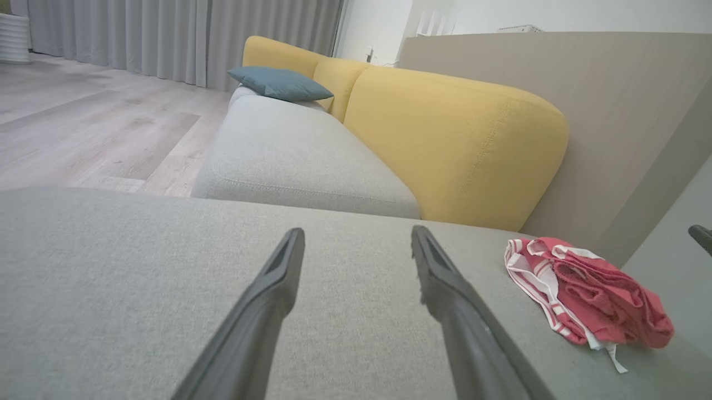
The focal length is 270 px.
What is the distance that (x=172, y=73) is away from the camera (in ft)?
9.82

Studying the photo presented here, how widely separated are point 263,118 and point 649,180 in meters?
1.12

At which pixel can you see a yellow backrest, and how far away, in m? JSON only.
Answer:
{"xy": [456, 145], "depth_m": 0.714}

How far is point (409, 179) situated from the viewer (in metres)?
0.89

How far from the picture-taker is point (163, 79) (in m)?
2.97

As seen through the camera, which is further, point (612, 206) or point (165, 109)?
point (165, 109)

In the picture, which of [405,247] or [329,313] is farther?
[405,247]

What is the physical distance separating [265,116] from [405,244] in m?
0.81

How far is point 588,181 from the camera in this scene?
2.300ft

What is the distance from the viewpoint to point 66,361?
6.63 inches

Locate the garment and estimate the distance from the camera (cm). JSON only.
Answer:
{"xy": [589, 300], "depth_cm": 32.5}

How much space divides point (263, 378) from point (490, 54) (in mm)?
1308

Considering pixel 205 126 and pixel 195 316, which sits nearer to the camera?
pixel 195 316

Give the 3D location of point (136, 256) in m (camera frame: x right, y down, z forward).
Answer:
(-0.218, 0.044, 0.263)

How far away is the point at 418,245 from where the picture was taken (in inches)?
3.76

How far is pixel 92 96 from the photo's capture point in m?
1.80

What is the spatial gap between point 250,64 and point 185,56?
1095 mm

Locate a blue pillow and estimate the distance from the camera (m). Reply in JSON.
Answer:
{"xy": [278, 83], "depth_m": 1.531}

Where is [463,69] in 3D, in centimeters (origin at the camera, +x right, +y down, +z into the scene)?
(47.7, -63.3, 119.3)

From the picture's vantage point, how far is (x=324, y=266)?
32.0 centimetres
